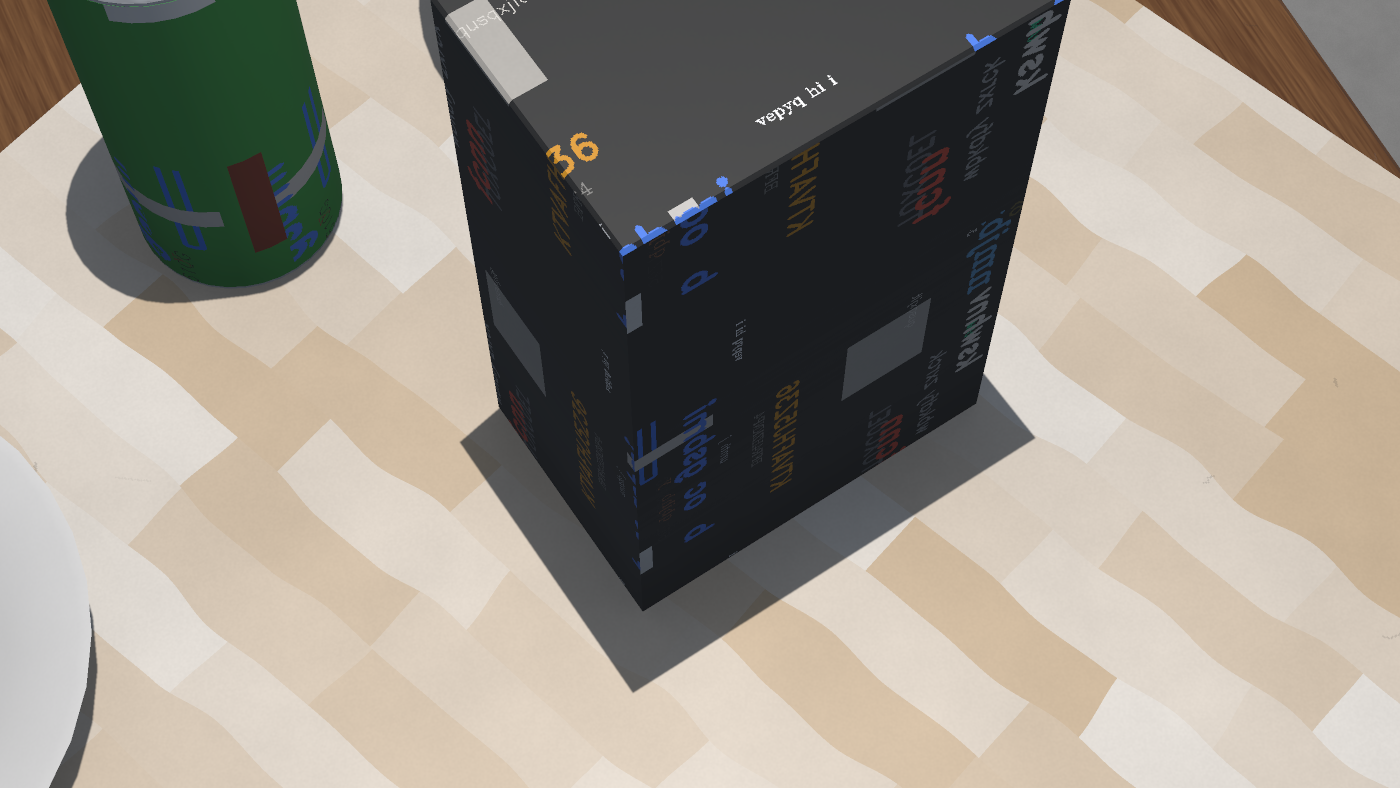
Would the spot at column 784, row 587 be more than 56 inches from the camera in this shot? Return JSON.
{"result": false}

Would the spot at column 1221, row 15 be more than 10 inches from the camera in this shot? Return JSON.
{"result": true}

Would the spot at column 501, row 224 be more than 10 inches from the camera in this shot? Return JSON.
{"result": true}

